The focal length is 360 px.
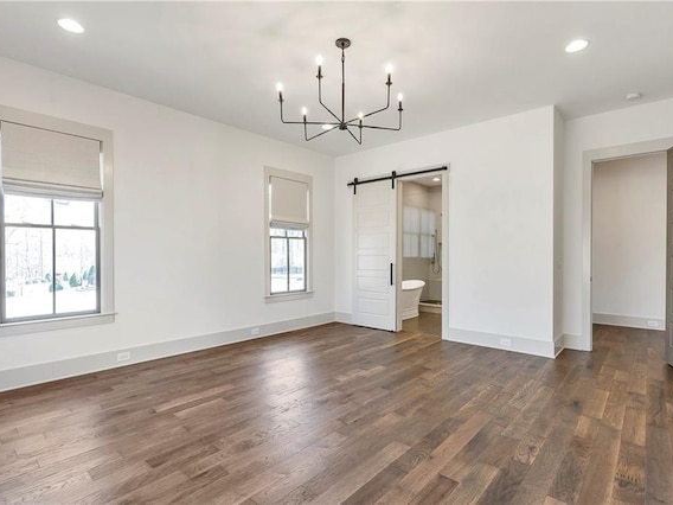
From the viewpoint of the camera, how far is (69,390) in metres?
3.48

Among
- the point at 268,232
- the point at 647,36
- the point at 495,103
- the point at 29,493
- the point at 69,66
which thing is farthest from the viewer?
the point at 268,232

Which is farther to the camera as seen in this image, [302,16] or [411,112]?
[411,112]

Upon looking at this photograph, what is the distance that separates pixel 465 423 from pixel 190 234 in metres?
3.93

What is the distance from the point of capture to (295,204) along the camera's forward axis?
6.15 metres

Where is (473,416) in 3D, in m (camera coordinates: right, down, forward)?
(1.10, 1.31, 2.82)

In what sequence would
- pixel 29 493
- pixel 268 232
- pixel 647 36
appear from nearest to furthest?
pixel 29 493, pixel 647 36, pixel 268 232

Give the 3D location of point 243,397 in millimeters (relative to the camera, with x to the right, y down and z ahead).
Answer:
(-841, 1319, 3265)

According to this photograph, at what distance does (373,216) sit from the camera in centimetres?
630

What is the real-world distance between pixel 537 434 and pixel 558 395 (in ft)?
2.99

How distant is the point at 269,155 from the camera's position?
228 inches

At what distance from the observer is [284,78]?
377 cm

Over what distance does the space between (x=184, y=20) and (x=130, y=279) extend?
285 centimetres

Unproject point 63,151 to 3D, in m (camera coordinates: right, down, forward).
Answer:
(-2.84, -1.06, 3.80)

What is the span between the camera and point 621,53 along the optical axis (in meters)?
3.19

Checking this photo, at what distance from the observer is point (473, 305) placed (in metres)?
5.10

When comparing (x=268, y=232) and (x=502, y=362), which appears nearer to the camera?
(x=502, y=362)

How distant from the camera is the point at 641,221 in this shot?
20.1ft

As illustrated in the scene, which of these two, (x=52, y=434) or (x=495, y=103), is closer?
(x=52, y=434)

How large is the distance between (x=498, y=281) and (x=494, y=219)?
33.7 inches

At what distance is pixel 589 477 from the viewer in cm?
204

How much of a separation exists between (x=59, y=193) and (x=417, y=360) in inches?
171

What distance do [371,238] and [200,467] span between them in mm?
4653
